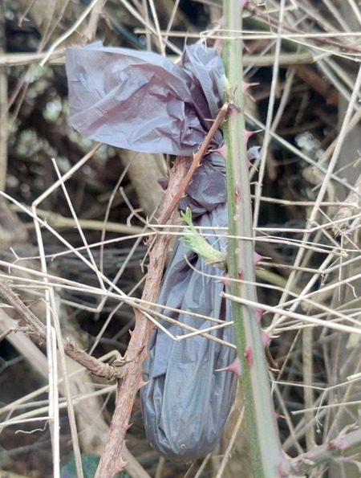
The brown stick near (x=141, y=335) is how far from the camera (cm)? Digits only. 44.6
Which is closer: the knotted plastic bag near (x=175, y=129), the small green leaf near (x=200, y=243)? small green leaf
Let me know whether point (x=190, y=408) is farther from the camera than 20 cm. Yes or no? Yes
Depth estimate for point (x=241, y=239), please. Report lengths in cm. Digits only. 38.2
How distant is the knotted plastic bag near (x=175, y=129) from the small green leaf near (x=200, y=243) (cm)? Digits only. 10.0
